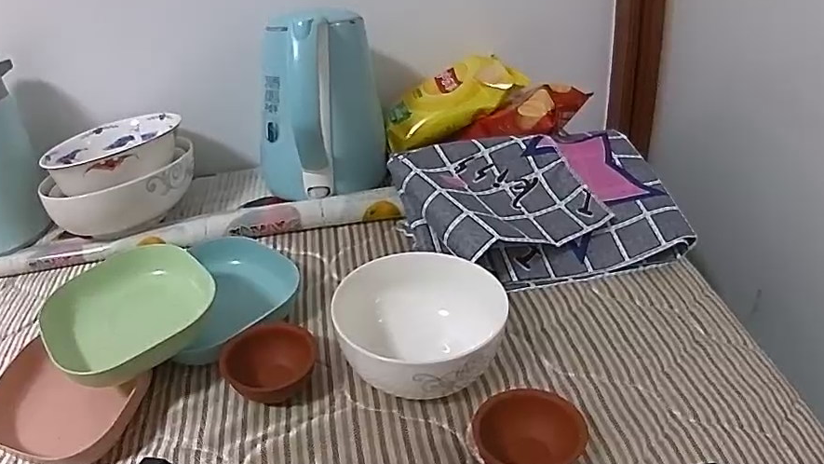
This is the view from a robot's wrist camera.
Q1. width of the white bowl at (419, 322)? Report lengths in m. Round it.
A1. 0.12 m.

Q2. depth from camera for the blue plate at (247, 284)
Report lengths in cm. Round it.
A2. 50 cm.

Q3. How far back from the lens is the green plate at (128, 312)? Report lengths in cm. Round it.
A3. 43 cm.

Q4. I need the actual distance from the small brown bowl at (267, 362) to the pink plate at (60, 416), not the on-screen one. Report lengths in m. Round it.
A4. 0.18 m.

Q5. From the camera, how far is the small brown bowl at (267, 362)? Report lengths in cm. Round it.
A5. 42 cm.

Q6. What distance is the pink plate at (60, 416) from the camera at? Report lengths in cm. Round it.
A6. 38 cm.

